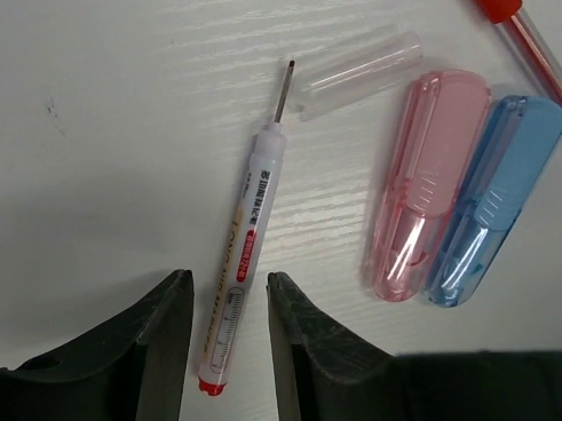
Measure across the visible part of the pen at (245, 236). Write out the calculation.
True span ≈ 12.4 cm
Opposite edges: (206, 393), (291, 60)
Span in pixels = √((291 − 206)² + (393 − 60)²) = 344 px
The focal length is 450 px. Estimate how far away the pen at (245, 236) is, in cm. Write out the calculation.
Depth = focal length × true span ÷ span in pixels = 450 × 12.4 ÷ 344 = 16.2 cm
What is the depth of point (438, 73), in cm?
15.0
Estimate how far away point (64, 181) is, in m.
0.14
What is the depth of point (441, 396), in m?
0.03
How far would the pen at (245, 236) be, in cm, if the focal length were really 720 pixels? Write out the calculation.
Depth = focal length × true span ÷ span in pixels = 720 × 12.4 ÷ 344 = 26.0 cm
